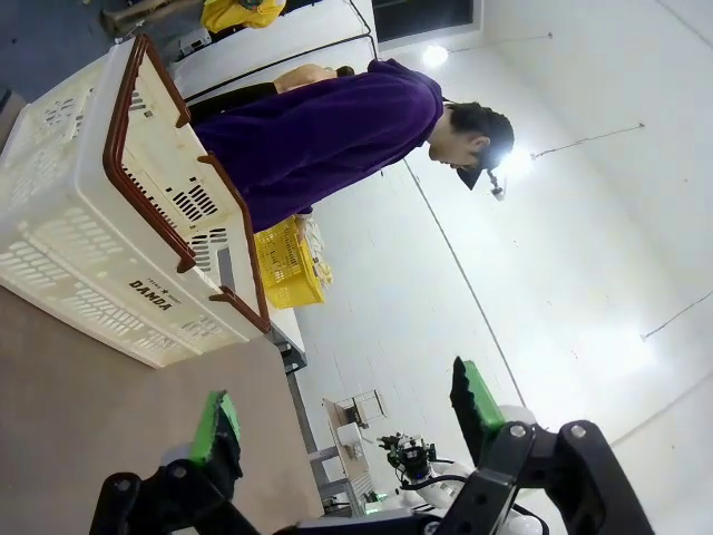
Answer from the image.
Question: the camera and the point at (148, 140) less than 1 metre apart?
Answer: Yes

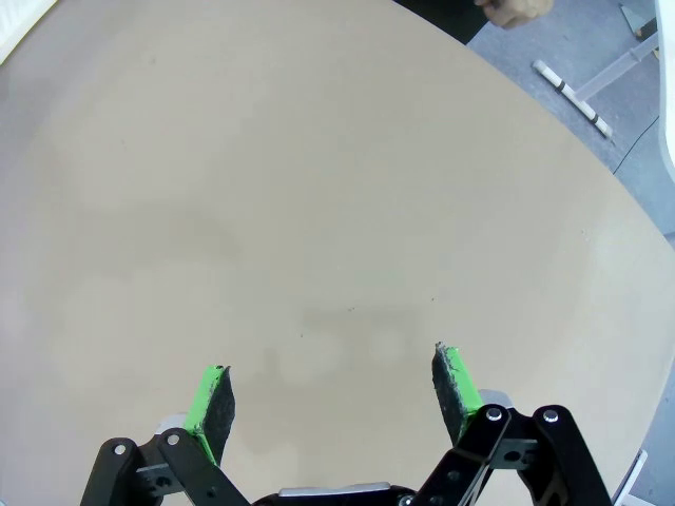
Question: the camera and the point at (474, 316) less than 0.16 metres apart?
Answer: No

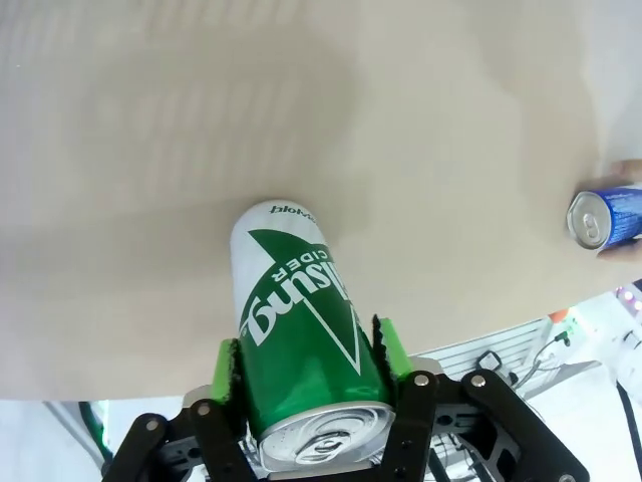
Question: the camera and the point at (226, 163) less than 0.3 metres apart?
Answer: Yes

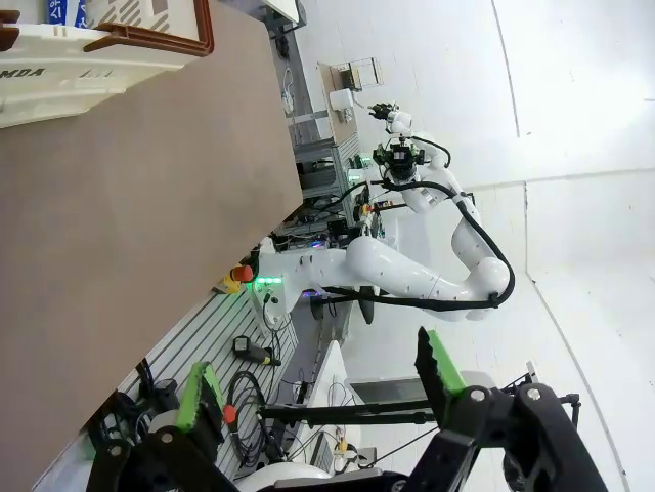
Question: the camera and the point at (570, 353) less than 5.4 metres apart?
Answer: Yes

